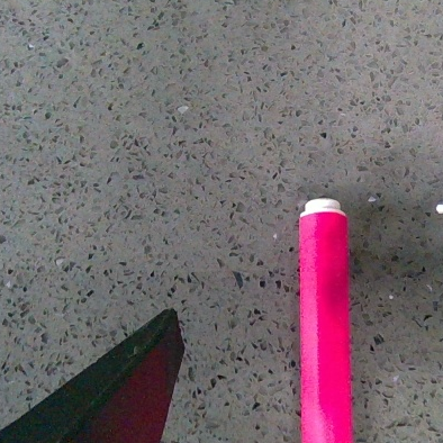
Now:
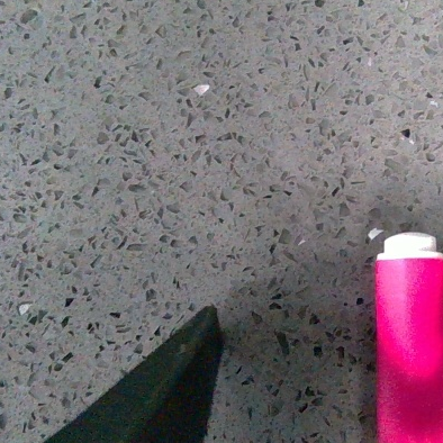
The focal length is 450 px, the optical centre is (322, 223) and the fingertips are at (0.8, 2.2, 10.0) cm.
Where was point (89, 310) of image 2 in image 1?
[104, 261]
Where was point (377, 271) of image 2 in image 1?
[300, 225]
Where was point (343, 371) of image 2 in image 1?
[280, 297]
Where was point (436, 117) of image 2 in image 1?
[345, 124]
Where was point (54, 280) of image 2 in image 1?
[82, 241]
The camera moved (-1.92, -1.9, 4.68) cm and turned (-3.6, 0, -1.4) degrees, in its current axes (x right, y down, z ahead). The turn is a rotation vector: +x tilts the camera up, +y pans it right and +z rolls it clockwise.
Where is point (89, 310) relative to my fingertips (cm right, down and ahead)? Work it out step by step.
In image 1: (104, 261)
Lens distortion: small
Corrected for the turn = (104, 261) rotated by (3.6, 0, 1.4) degrees = (104, 227)
Disparity in y = 227 − 310 = -83 px
Pixels from centre = 227 − 223 = 4 px
Depth = (focal length × move down − pixels from centre × move ahead) / disparity = (450 × (-1.9) − 4 × 4.68) / (-83) = (-855 − 18.72) / (-83) = -873.72 / (-83) = 10.5 cm
Right of the camera = (x − centre x) × depth / focal length = (89 − 322) × 10.5 / 450 = -5.4 cm
Down from the camera = (y − centre y) × depth / focal length = (310 − 223) × 10.5 / 450 = 2.0 cm
Offset = (right, down, depth) − fingertips = (-5.4, 2.0, 10.5) − (0.8, 2.2, 10.0) = (-6.2, -0.2, 0.5) cm
Between the fingers? no
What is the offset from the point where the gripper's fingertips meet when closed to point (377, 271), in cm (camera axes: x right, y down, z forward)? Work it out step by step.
In image 1: (300, 225)
Lens distortion: small
Corrected for the turn = (300, 225) rotated by (3.6, 0, 1.4) degrees = (300, 196)
Disparity in x = 300 − 377 = -77 px
Pixels from centre = 300 − 322 = -22 px
Depth = (focal length × move right − pixels from centre × move ahead) / disparity = (450 × (-1.92) − (-22) × 4.68) / (-77) = (-864 − (-102.96)) / (-77) = -761.04 / (-77) = 9.9 cm
Right of the camera = (x − centre x) × depth / focal length = (377 − 322) × 9.9 / 450 = 1.2 cm
Down from the camera = (y − centre y) × depth / focal length = (271 − 223) × 9.9 / 450 = 1.1 cm
Offset = (right, down, depth) − fingertips = (1.2, 1.1, 9.9) − (0.8, 2.2, 10.0) = (0.4, -1.1, -0.1) cm
Between the fingers? maybe
